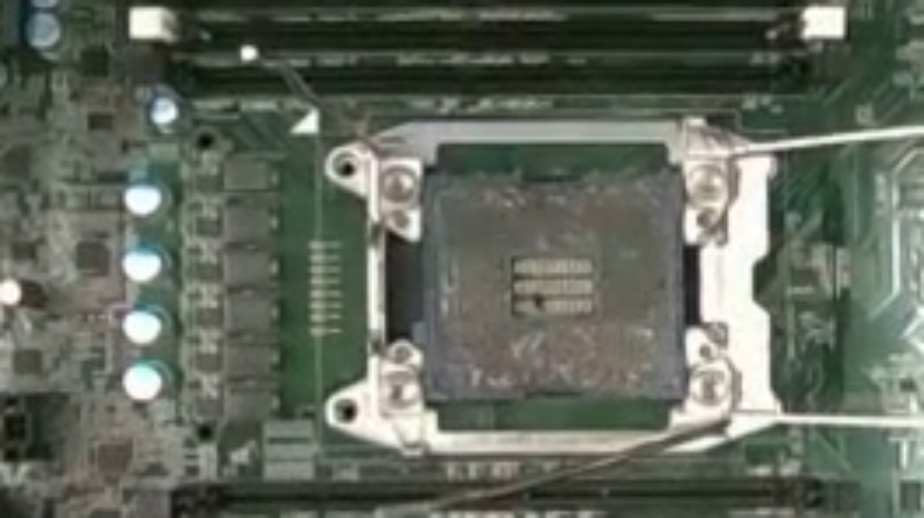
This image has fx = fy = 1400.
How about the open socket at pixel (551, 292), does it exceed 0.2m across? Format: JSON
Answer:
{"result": false}
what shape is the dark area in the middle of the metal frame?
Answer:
It's roughly square.
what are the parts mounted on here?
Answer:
They're mounted on a green circuit board.
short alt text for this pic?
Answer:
Close-up of a CPU socket area
